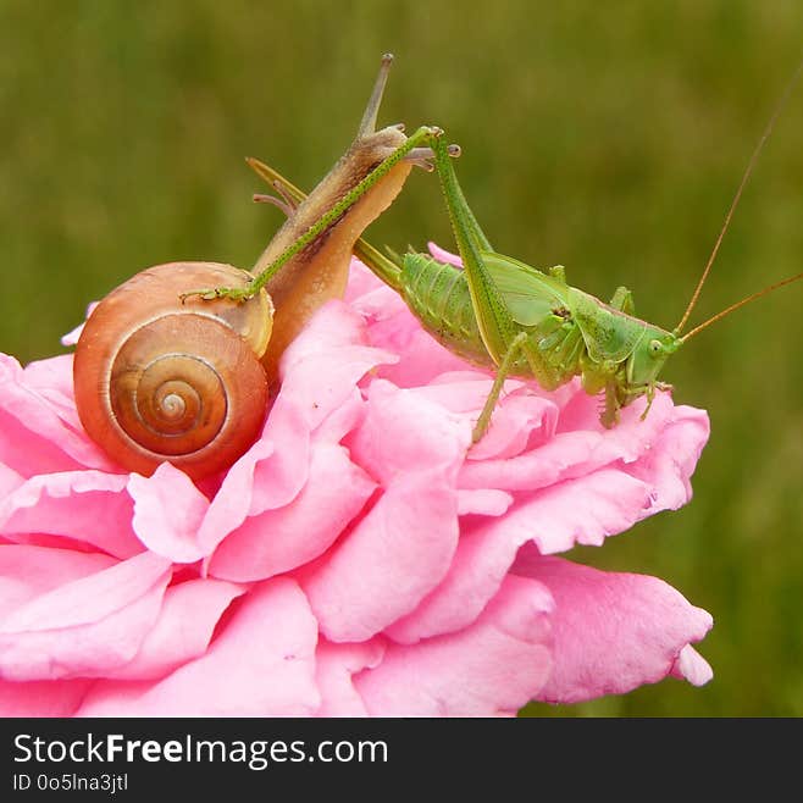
<question>What's the spatial distance between the green katydid seen at (x=526, y=297) and the pink rose petal seen at (x=394, y=519)? Give it in m. A rough figure will do.</question>
<answer>0.04 metres.</answer>
<question>So how far away from us is the spot at (x=491, y=482) in this picture? Give it in m. A rough figure will do.</question>
<answer>0.19 metres.</answer>
<question>distance from camera to the pink rose petal seen at (x=394, y=519)? Give it in m. A rough figure will do.</question>
<answer>0.18 metres.</answer>
<question>which one closer to camera, the spot at (x=399, y=643) or the green katydid seen at (x=526, y=297)?</question>
<answer>The spot at (x=399, y=643).</answer>
<question>depth of the spot at (x=570, y=636)
Give it in m. A rough figure will do.</question>
<answer>0.19 metres.</answer>
<question>What distance separates the spot at (x=503, y=520) from the camera? Give it in m. A rough figure will do.</question>
<answer>0.19 metres.</answer>
<question>Determine the distance from the spot at (x=570, y=636) to the spot at (x=399, y=643). Give it in m. A rough figure will do.</question>
<answer>0.02 metres.</answer>
